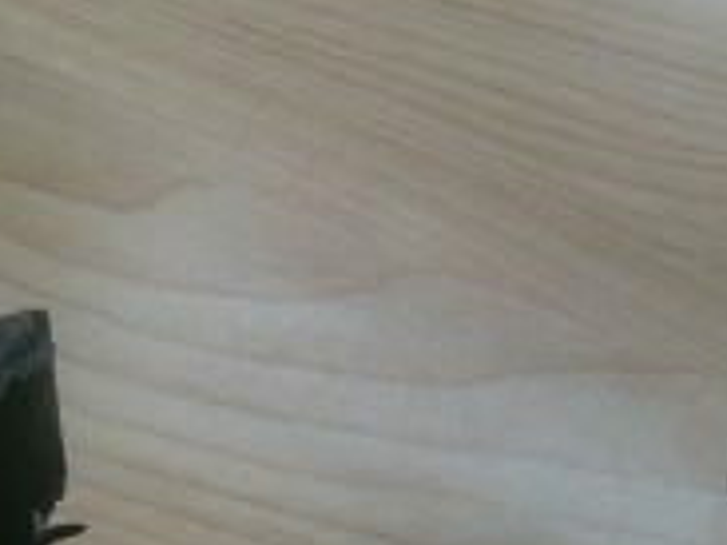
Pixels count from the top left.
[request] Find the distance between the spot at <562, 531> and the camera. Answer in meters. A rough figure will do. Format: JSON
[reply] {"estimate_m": 0.16}
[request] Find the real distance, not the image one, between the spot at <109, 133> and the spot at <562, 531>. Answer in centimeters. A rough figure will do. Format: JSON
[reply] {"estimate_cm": 13}
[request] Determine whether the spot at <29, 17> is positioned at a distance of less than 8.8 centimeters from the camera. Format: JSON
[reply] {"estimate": false}
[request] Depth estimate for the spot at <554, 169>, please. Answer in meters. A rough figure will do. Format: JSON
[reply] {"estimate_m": 0.19}
